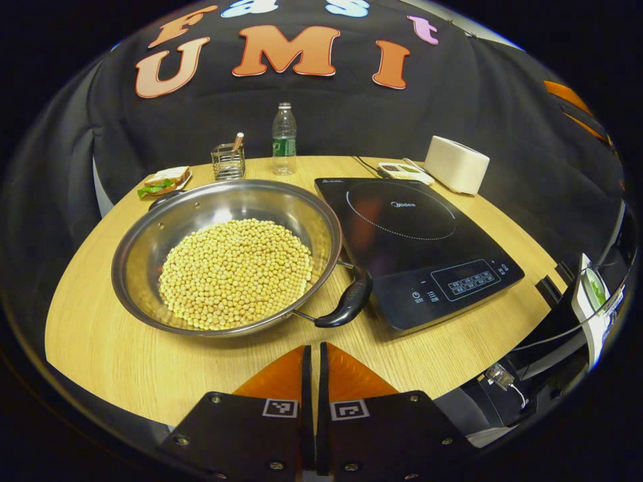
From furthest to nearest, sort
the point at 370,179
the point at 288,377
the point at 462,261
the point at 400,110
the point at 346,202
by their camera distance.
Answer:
1. the point at 400,110
2. the point at 370,179
3. the point at 346,202
4. the point at 462,261
5. the point at 288,377

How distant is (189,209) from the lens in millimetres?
282

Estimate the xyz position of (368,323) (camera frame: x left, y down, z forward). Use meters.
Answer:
(-0.052, 0.102, 0.215)

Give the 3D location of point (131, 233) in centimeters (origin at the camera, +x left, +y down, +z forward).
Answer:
(24.6, -1.3, 19.7)

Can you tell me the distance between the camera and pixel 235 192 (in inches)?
12.15

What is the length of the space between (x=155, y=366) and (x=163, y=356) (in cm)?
1.9

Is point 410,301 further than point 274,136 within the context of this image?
No

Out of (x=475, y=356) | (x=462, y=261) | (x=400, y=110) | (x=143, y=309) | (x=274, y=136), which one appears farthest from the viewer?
(x=400, y=110)

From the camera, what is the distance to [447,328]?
20.6 cm

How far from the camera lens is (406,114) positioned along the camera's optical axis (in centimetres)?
68.3

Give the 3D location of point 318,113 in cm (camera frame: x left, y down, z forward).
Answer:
(0.6, -53.2, 65.6)

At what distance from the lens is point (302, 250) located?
27.0cm

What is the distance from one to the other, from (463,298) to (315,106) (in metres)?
0.79

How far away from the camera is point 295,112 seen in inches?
25.14

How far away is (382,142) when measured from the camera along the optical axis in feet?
2.53

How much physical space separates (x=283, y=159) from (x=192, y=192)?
298mm

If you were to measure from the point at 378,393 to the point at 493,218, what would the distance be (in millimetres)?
597

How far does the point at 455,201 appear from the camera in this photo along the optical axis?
19.40 inches

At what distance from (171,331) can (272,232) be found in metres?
0.20

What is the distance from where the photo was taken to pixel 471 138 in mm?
627

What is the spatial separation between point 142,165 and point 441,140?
3.754 ft

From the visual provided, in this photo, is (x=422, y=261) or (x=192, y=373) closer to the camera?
(x=192, y=373)
